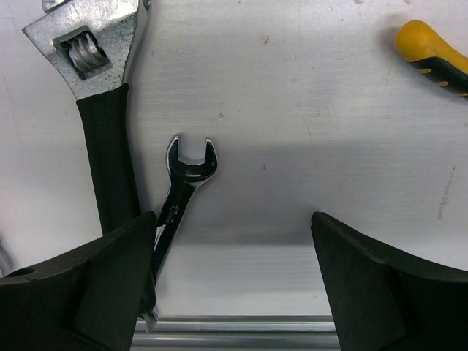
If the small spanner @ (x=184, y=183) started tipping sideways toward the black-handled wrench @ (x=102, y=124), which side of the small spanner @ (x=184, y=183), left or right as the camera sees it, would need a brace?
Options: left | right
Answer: left
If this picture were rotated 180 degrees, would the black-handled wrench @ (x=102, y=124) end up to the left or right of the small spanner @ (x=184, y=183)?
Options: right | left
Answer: right
